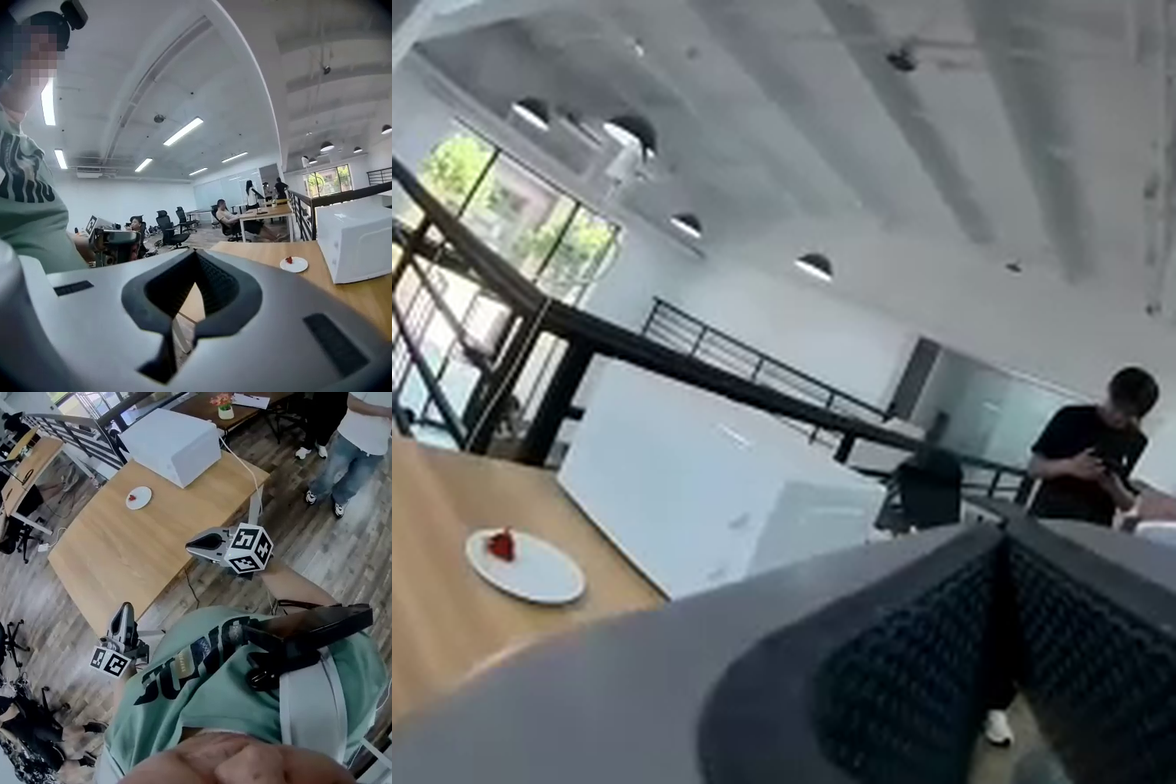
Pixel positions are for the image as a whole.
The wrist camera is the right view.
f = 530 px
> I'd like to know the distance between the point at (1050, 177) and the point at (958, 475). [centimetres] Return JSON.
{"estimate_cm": 302.8}
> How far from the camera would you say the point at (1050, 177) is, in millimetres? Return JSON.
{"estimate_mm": 4057}
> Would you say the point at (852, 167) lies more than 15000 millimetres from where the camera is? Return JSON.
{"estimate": false}
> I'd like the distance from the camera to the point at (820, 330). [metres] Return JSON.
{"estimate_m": 7.722}
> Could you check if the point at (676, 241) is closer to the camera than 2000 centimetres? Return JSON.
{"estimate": true}
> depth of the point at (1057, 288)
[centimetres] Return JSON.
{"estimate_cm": 595.3}
